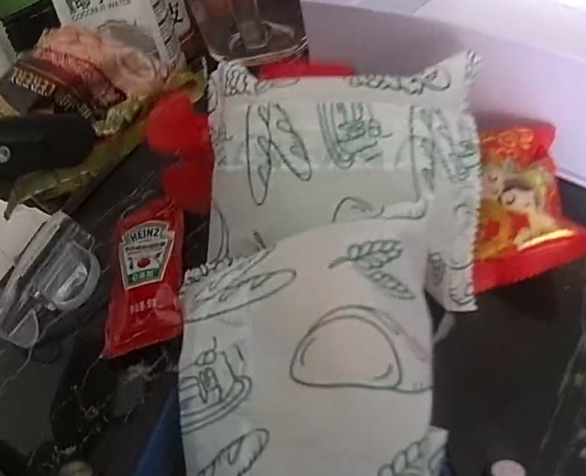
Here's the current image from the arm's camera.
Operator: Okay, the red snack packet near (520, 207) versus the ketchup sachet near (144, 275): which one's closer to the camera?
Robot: the red snack packet
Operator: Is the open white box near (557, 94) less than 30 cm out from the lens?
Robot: yes
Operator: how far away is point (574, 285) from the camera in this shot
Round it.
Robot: 15 cm
